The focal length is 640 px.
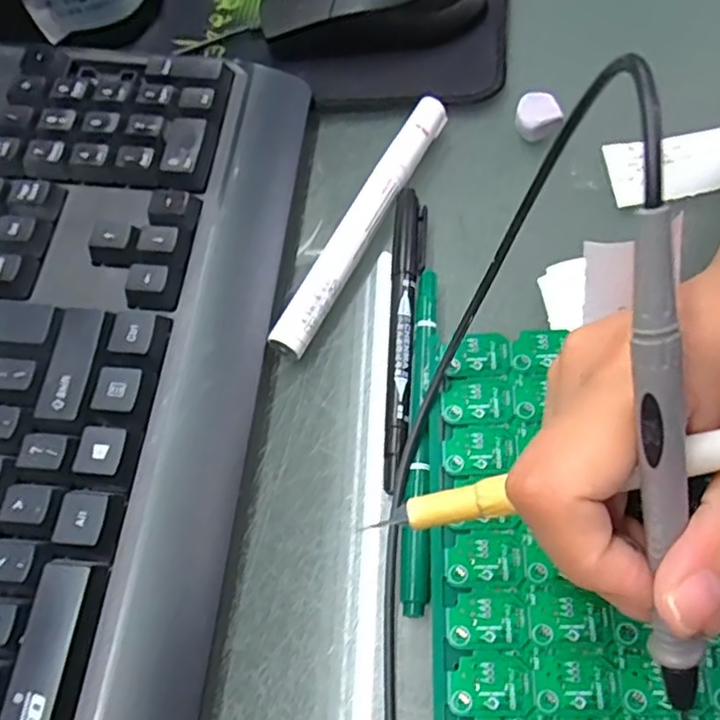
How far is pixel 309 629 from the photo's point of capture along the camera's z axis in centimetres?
21.6

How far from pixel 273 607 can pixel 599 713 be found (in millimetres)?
114

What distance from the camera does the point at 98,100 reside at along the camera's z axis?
1.036 ft

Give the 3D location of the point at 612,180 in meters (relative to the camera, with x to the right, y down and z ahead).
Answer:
(0.115, -0.080, 0.296)

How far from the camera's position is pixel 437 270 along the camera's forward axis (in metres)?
0.283

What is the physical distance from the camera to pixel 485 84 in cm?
33.3

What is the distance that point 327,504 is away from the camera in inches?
9.39

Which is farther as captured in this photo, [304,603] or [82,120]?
[82,120]

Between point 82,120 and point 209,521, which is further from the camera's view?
point 82,120

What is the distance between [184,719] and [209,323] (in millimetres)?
146

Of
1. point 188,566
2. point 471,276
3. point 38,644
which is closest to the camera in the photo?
point 38,644

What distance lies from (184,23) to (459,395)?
0.286 meters

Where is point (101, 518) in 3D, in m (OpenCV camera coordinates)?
(-0.086, 0.054, 0.219)

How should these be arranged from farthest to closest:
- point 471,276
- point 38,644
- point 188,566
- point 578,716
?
point 471,276, point 188,566, point 38,644, point 578,716

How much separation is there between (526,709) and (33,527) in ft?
0.556

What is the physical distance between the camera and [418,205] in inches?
11.69

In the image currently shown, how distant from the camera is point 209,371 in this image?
0.256m

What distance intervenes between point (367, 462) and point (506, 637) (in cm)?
8.3

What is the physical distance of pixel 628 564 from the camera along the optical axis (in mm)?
139

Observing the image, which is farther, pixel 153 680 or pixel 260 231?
pixel 260 231

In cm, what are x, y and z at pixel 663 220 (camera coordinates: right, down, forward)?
(5.6, -2.5, 11.8)

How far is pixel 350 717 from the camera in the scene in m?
0.198

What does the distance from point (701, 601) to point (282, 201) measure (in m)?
0.243
